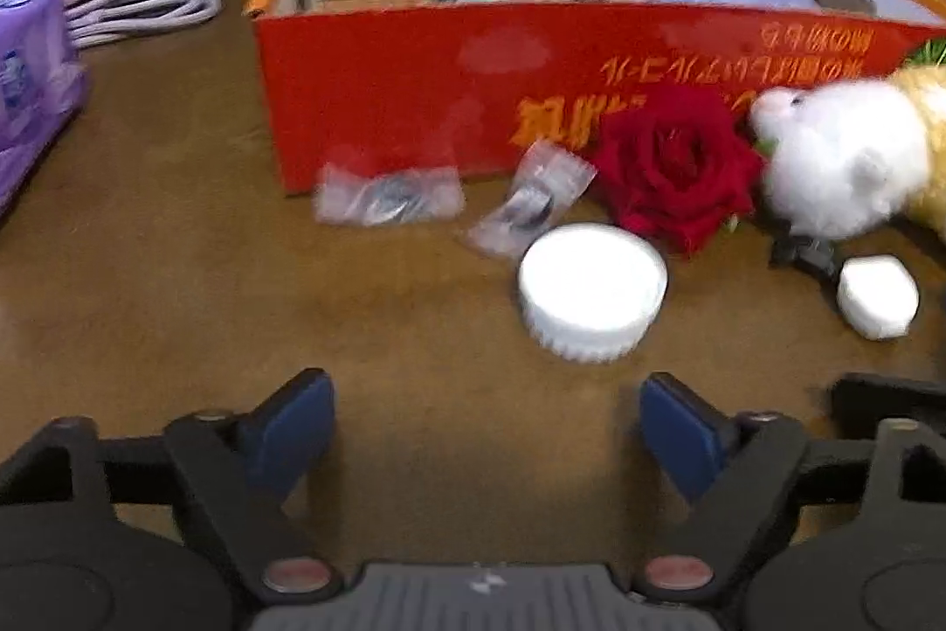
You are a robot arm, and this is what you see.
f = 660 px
[request] Looking at the picture, what's the actual width of the white cap?
[reply] Approx. 1.6 inches
[request] Where along the depth axis is the white cap, counting from the camera?
[reply] Approx. 7.0 inches
